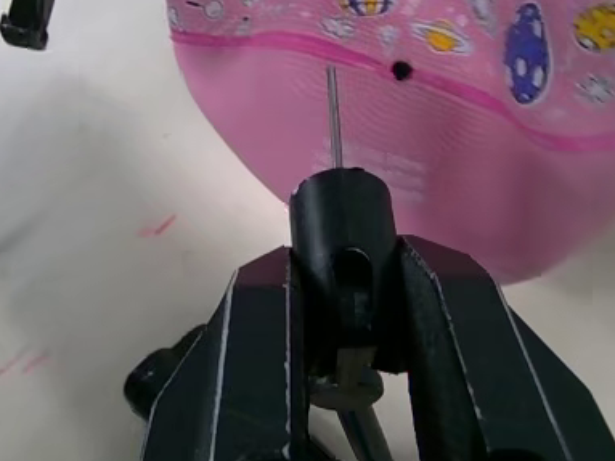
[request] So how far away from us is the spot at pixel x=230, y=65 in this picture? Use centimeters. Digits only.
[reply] 22.0
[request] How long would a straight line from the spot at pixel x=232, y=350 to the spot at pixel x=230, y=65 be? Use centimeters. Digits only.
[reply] 16.8
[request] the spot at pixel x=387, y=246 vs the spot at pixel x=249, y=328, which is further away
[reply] spot at pixel x=387, y=246
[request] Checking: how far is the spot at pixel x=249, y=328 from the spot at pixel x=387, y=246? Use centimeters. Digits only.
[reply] 3.0
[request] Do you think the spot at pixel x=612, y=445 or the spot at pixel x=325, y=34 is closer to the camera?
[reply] spot at pixel x=612, y=445
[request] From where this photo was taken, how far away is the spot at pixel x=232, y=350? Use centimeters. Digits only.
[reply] 6.9
